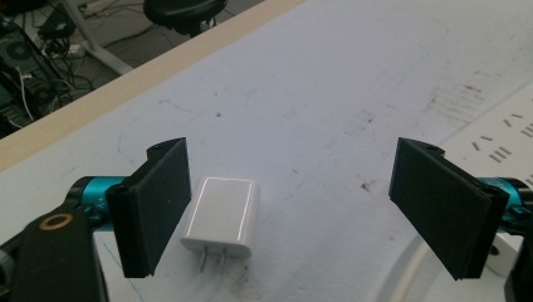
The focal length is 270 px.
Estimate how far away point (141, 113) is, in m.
0.288
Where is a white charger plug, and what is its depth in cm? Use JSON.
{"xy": [221, 213], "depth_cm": 18.4}
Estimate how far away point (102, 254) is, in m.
0.199
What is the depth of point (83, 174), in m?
0.243
